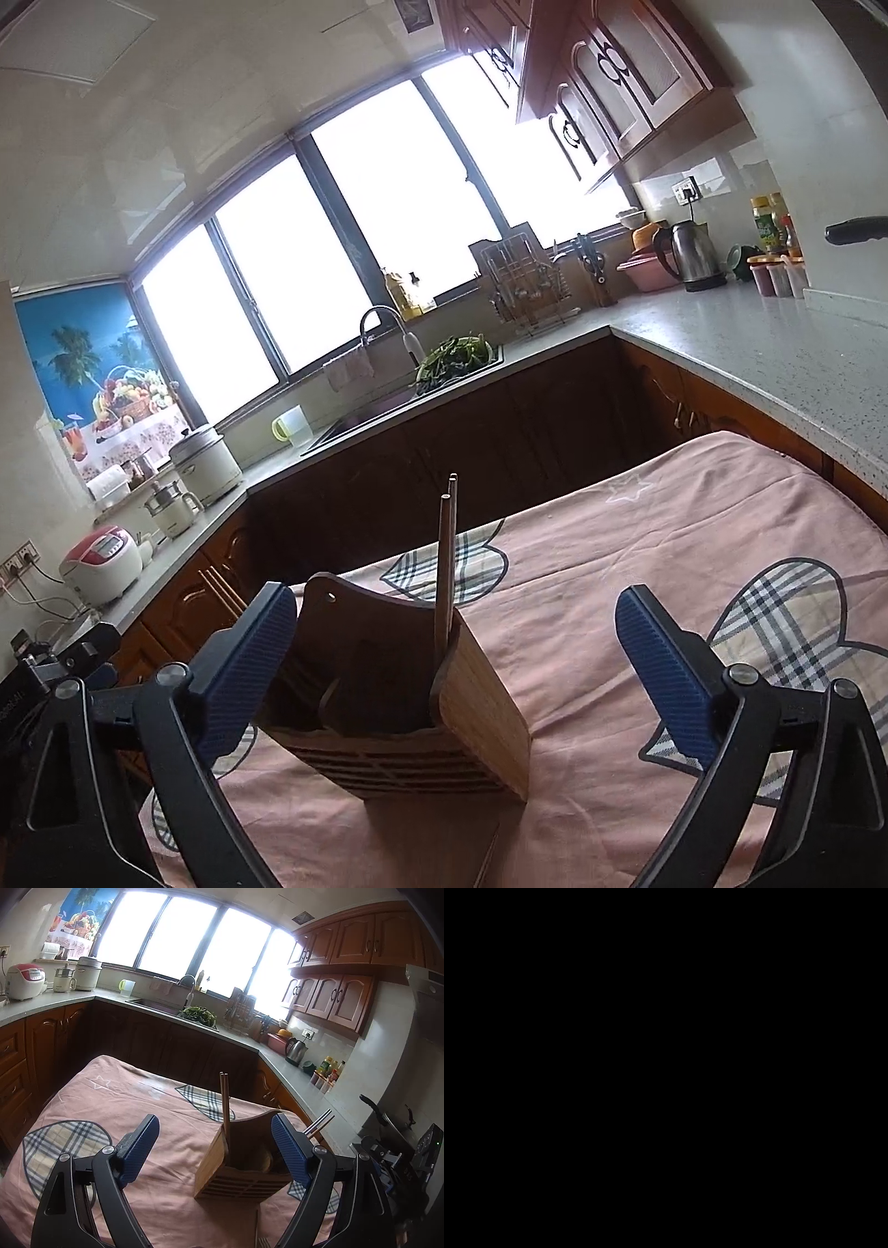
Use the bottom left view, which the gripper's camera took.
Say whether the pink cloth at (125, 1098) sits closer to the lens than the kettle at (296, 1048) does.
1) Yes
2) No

1

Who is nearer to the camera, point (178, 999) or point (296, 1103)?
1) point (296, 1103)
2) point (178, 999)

1

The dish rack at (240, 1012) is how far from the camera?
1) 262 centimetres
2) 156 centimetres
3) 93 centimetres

2

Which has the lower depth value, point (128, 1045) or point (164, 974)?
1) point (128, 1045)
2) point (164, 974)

1

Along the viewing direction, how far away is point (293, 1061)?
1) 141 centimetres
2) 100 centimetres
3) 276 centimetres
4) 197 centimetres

1

